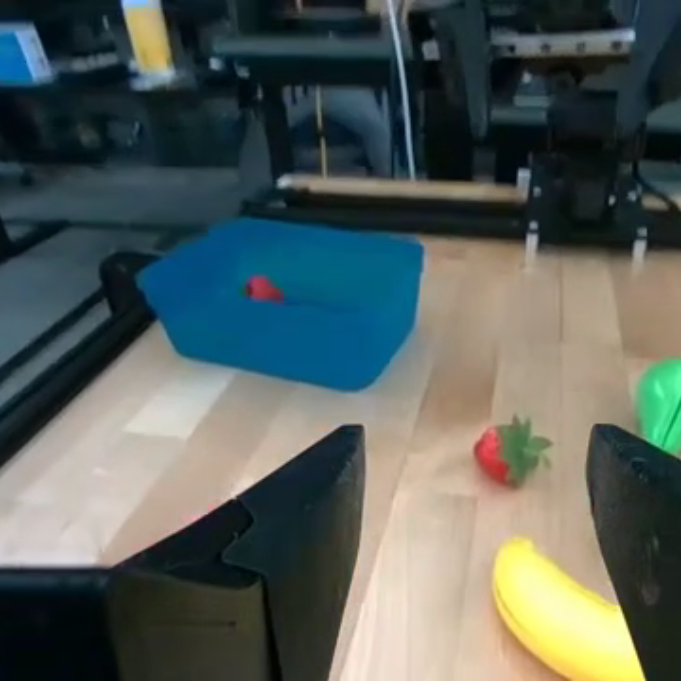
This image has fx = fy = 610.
**As the wrist camera sees it, which direction, left or right, takes the gripper away from contact with the banana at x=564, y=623?**
left

**The small red toy strawberry at x=509, y=451 would linger in the frame longest under a pan in which direction, right or left?**
right

**If the screen darkens row by row starting at the bottom, which of the banana or the small red toy strawberry at x=509, y=451 goes dark first?**
the banana

**If this photo were cropped to just its right half, would most of the small red toy strawberry at x=509, y=451 survive the crop?**
yes

